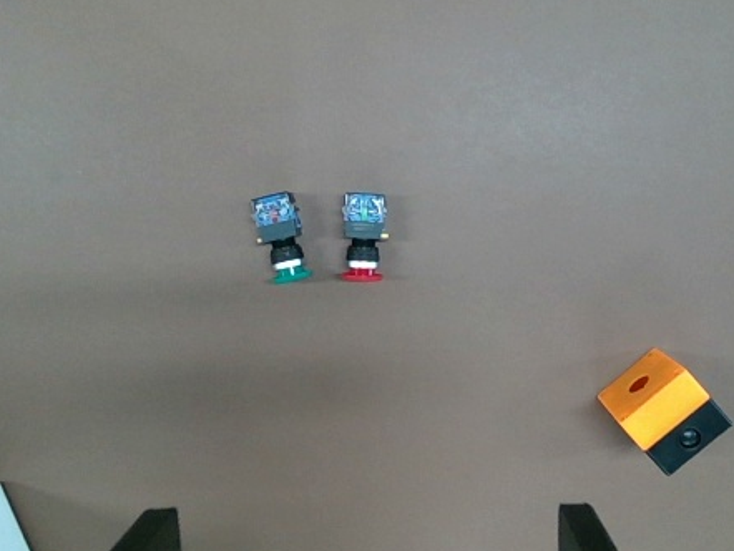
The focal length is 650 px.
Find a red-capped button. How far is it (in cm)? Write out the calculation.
Location: (362, 233)
Endpoints: (365, 191), (365, 281)
Size in pixels = 281 - 191 = 90 px
Physical size ~ 7.9 cm
Distance = focal length * physical size / size in pixels = 650 * 7.9 / 90 = 57.1 cm
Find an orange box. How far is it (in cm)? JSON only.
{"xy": [661, 415], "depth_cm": 53.3}
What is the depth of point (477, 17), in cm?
55.7
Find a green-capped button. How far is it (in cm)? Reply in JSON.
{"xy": [283, 233], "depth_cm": 56.5}
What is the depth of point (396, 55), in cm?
56.4
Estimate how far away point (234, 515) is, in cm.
63.8
